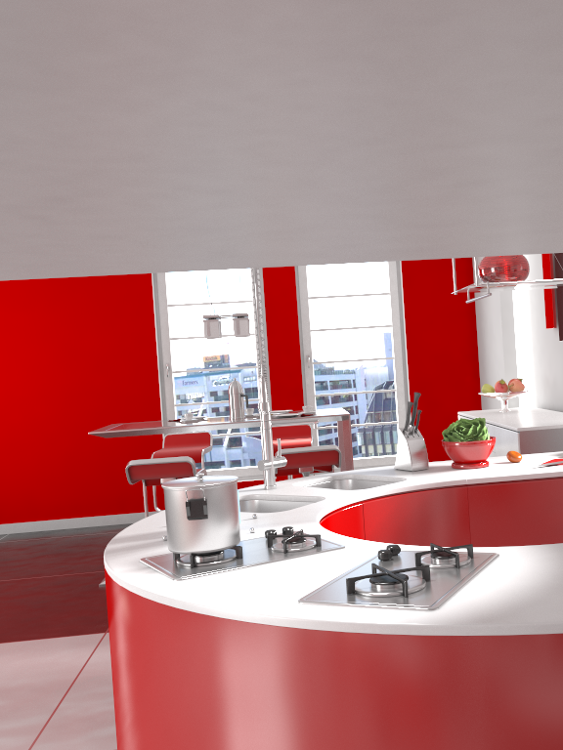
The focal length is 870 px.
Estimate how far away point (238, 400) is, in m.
6.041
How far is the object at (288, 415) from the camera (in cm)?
590.4
